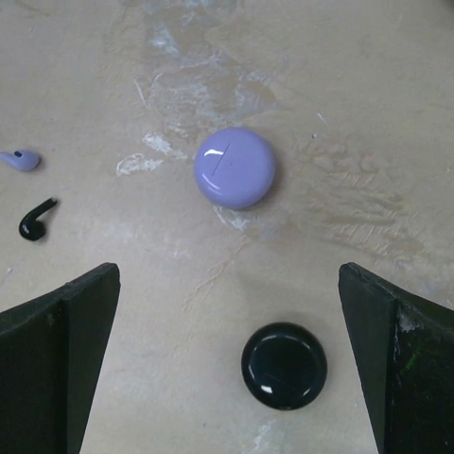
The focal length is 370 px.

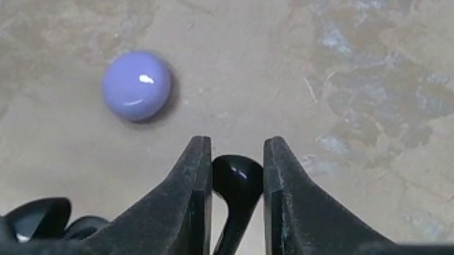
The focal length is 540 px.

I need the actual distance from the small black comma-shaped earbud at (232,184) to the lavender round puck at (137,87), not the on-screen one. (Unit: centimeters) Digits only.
23.3
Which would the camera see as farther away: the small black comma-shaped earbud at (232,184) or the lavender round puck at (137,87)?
lavender round puck
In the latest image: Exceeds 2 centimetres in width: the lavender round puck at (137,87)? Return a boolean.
true
